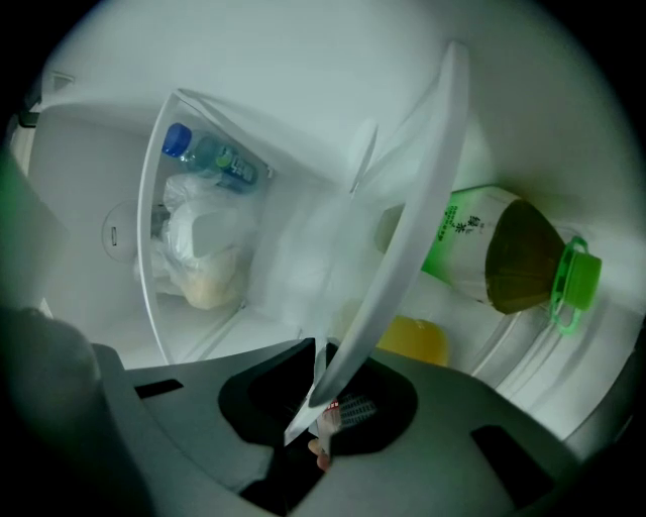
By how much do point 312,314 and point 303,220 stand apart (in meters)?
0.255

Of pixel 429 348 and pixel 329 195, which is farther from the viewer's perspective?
pixel 329 195

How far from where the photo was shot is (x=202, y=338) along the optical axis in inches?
10.59

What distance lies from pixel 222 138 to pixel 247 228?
7.86 inches

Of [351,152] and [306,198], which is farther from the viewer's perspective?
[306,198]

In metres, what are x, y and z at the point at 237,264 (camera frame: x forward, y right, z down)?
(0.328, -0.197, 0.007)

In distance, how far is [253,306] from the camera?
431 mm

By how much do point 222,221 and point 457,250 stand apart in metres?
0.308

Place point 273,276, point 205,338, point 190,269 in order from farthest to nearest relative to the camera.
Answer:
point 273,276, point 205,338, point 190,269

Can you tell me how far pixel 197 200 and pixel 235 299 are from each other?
288 mm

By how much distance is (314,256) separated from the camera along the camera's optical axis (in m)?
0.374

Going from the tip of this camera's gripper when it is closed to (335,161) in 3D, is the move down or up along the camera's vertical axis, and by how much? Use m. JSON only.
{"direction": "up", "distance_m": 0.195}

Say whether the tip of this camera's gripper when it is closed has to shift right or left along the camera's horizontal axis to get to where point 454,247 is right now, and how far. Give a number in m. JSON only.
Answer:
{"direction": "right", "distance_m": 0.105}

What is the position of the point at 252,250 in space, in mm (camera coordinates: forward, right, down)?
(379, -183, -27)

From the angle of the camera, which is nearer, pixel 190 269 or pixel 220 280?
pixel 190 269

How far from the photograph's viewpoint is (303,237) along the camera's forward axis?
365 mm

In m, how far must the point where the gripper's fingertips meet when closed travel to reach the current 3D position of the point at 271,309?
0.362

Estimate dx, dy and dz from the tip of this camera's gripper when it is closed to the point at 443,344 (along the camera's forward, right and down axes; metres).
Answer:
(0.041, 0.159, 0.052)

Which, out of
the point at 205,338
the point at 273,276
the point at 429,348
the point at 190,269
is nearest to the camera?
the point at 429,348

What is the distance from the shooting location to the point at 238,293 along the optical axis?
15.00 inches

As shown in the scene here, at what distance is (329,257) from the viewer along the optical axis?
0.370m

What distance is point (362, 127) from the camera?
10.4 centimetres

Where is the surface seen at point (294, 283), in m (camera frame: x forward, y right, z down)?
(0.397, -0.075, 0.059)

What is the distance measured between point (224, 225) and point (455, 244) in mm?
312

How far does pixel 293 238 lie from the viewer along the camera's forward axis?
367 mm

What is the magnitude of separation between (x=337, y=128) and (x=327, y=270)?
0.300 m

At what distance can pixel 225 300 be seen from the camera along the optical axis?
12.69 inches
